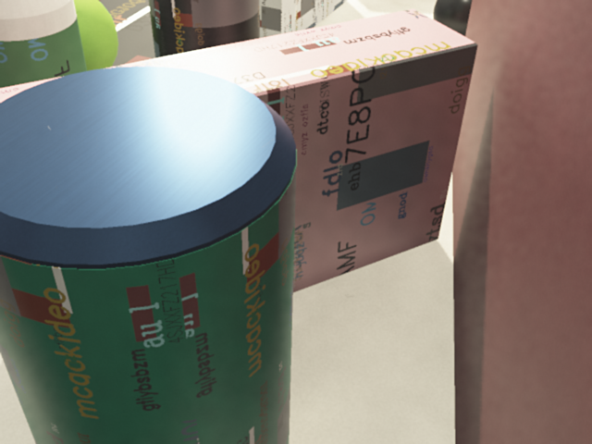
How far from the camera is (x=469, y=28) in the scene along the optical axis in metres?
0.34

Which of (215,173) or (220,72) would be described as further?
(220,72)

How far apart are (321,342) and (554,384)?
137 mm

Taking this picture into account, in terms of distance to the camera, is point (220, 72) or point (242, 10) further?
point (242, 10)

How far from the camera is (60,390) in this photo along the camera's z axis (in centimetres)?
12.2

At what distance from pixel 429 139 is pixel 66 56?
0.18 meters

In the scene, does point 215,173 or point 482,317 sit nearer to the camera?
point 215,173

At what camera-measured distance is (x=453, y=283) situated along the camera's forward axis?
26.9 centimetres

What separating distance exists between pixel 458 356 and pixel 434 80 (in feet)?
0.32

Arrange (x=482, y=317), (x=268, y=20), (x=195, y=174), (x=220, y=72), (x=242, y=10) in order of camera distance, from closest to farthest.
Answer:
(x=195, y=174) < (x=482, y=317) < (x=220, y=72) < (x=242, y=10) < (x=268, y=20)

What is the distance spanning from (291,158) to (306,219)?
120 millimetres

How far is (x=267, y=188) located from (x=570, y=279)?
0.177 ft

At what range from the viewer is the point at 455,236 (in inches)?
11.19

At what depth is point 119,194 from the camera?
4.26 inches

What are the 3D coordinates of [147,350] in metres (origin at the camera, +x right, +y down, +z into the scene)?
(-0.026, 0.022, 0.114)

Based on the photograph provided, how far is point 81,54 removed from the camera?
0.33 m

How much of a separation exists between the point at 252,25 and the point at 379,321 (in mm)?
155

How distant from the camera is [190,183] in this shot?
11.1 cm

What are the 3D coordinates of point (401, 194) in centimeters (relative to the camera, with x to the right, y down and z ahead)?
(4.2, -1.1, 26.2)

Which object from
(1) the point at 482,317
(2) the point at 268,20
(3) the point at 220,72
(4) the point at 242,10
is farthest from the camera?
(2) the point at 268,20

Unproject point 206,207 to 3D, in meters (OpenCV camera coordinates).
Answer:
(-0.015, -0.002, 0.106)

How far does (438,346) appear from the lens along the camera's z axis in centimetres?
24.4

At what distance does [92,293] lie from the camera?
0.342 feet
